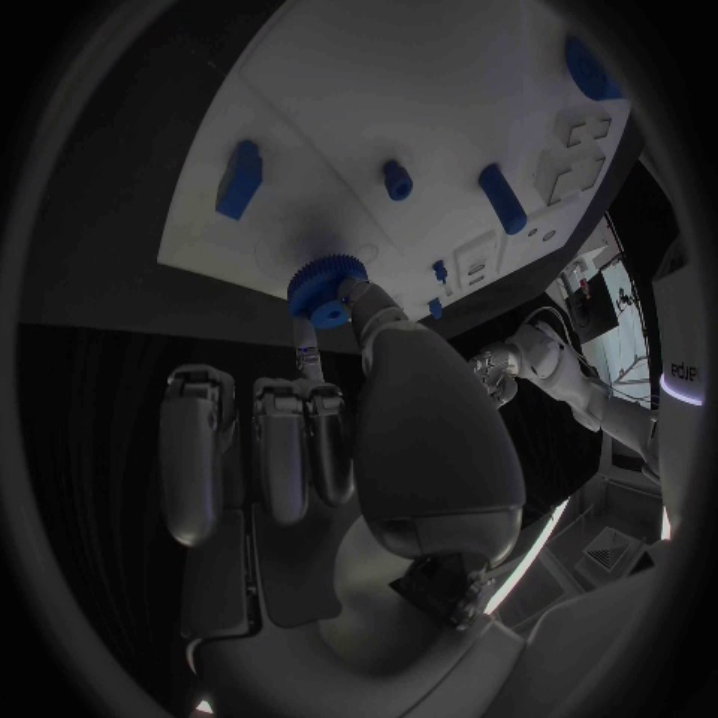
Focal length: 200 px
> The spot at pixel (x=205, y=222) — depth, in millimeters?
90 millimeters
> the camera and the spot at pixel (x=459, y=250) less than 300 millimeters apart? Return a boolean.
true
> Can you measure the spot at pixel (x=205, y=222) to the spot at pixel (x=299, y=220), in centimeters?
5.9 centimeters
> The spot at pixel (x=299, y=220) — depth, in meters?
0.117 meters
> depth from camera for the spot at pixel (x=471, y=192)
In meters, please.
0.106 meters
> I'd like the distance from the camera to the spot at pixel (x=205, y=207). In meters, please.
0.082 meters
